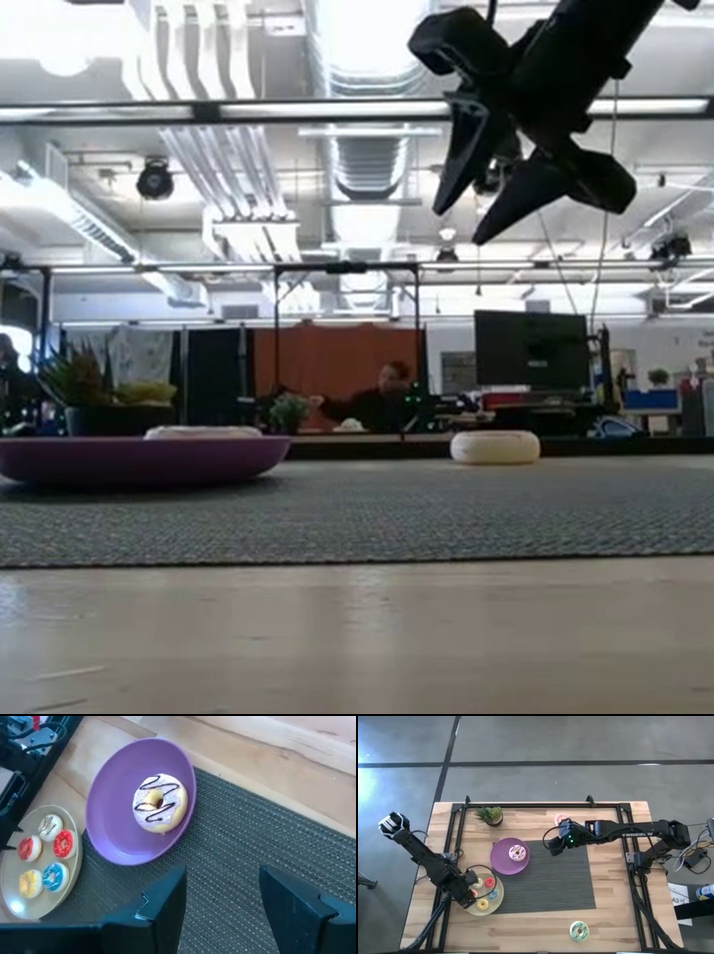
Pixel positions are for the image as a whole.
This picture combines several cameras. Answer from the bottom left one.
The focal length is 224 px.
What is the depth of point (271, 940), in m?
0.250
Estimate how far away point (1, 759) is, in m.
0.400
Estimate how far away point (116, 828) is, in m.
0.357
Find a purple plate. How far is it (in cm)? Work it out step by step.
Pixel: (118, 833)
Edge pixels: (94, 848), (186, 757)
Span in the image = sqrt((186 - 94)**2 + (848 - 757)**2) = 129 px
Physical span ~ 19.3 cm
Distance from the camera = focal length * physical span / span in the image = 224 * 19.3 / 129 = 33.5 cm
